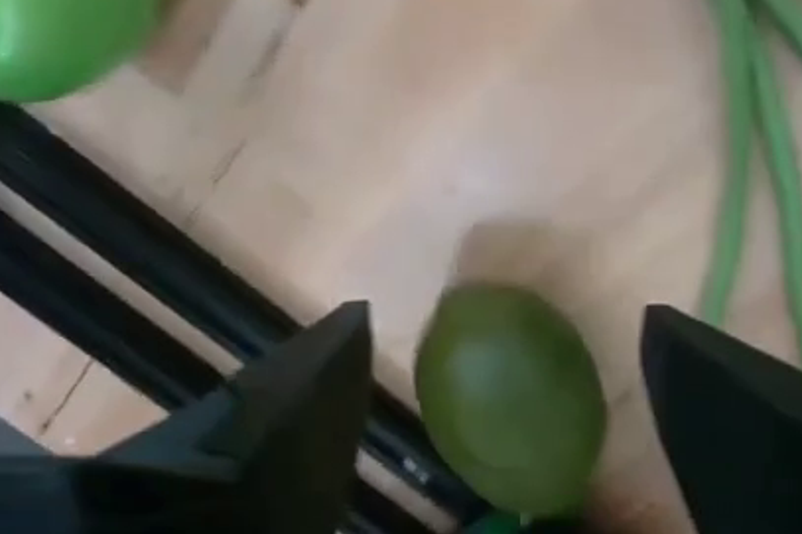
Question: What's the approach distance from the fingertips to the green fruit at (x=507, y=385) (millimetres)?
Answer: 88

